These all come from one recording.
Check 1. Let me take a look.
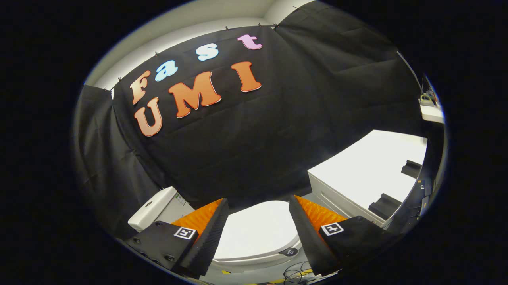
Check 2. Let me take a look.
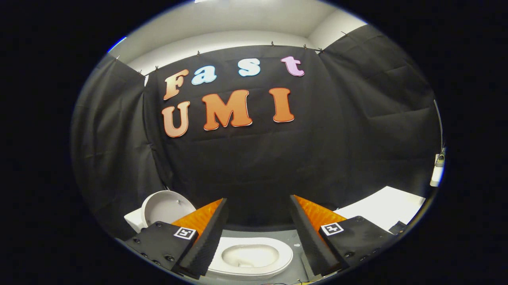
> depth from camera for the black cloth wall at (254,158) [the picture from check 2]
100.6 centimetres.
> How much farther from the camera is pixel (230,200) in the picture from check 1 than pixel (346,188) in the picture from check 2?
23.9 centimetres.
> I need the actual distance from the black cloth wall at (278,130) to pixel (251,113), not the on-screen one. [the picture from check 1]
26.5 centimetres.
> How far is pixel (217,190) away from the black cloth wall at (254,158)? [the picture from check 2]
47.4 centimetres.
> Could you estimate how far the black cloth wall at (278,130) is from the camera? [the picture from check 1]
104.1 centimetres.
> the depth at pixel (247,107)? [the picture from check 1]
96.6 centimetres.
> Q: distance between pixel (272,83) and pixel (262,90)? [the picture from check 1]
11.4 centimetres.
